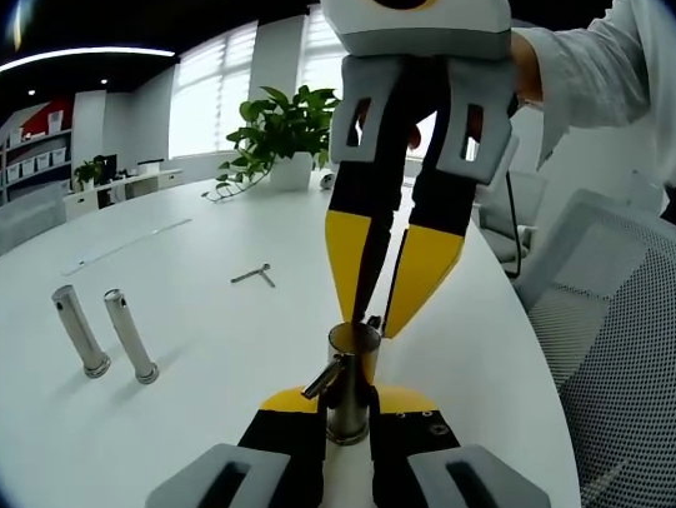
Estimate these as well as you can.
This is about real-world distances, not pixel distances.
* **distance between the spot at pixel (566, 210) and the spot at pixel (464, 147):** 27 centimetres
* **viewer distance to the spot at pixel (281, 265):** 30 centimetres
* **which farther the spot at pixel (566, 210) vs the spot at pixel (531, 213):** the spot at pixel (531, 213)
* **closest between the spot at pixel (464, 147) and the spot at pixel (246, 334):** the spot at pixel (464, 147)
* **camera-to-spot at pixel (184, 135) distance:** 307 centimetres
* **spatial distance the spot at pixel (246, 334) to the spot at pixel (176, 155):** 414 centimetres
